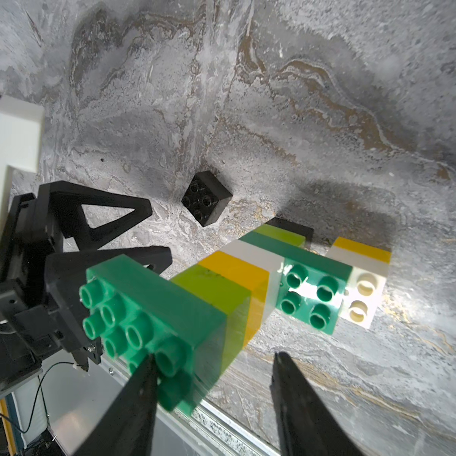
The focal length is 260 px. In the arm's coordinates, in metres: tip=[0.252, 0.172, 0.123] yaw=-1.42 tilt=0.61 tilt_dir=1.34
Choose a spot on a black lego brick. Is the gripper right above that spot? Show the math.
Black lego brick: pixel (206, 198)
Spot straight below the gripper: (221, 368)
Error right in the image ≈ -0.082 m
Error up in the image ≈ 0.038 m
Image right, in the arm's axes = (cos(yaw), sin(yaw)) = (cos(-1.42), sin(-1.42)) = (0.150, -0.989)
Image up, in the arm's axes = (-sin(yaw), cos(yaw)) = (0.989, 0.150)
Move = error right · image right + error up · image up = -0.082 · (0.150, -0.989) + 0.038 · (0.989, 0.150) = (0.025, 0.087) m
Goal = tip + move = (0.252, 0.172) + (0.025, 0.087) = (0.277, 0.259) m
Length of the move = √(0.025² + 0.087²) = 0.091 m
Lined up (within 0.02 m)? 0.091 ≥ 0.02, so no
